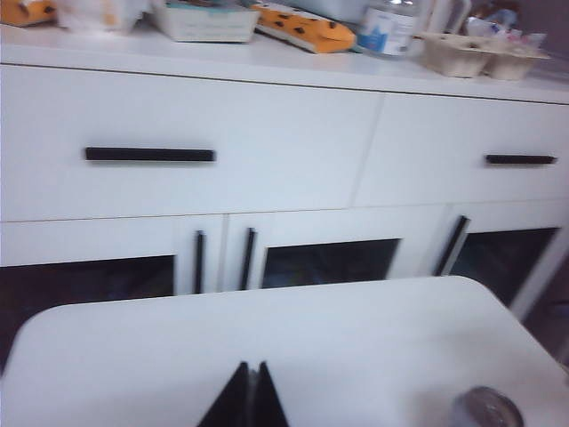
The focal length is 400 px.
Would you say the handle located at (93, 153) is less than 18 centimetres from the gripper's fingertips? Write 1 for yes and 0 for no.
0

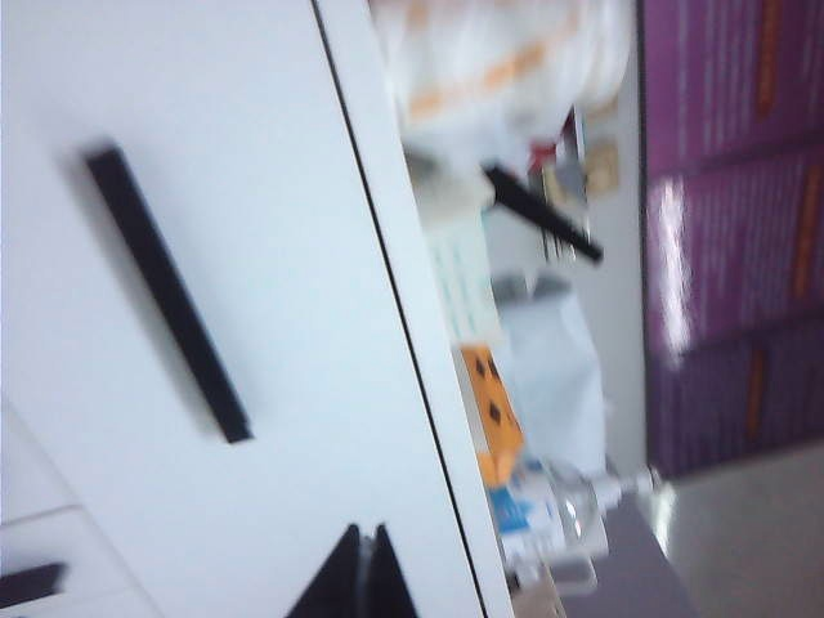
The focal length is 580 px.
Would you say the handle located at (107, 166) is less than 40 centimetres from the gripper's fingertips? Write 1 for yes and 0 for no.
1

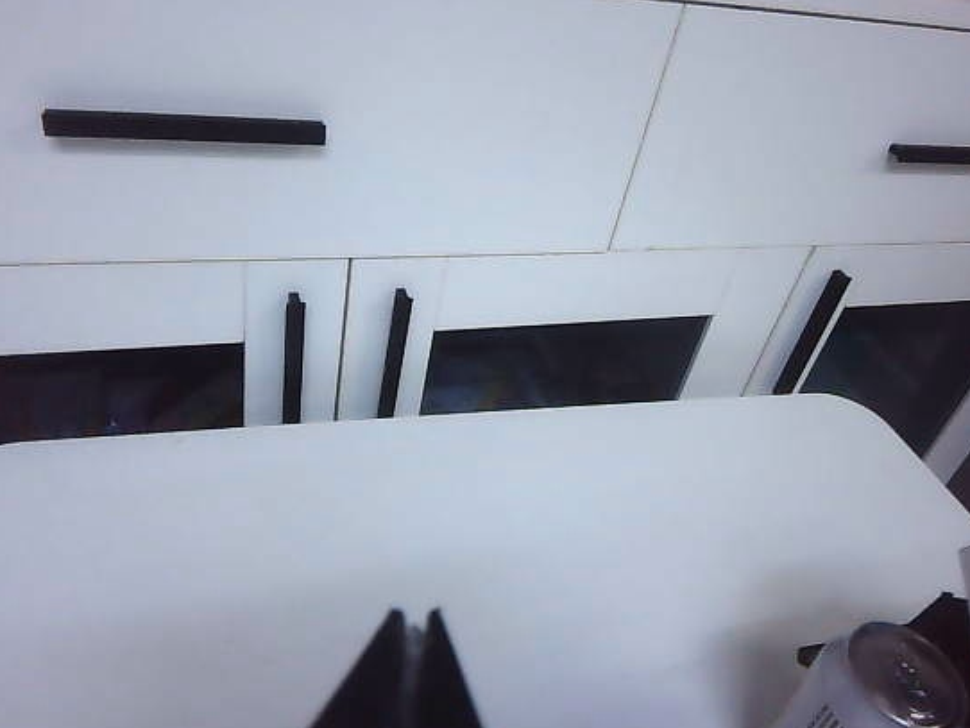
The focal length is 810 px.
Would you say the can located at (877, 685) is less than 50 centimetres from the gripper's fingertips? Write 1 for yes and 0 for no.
1

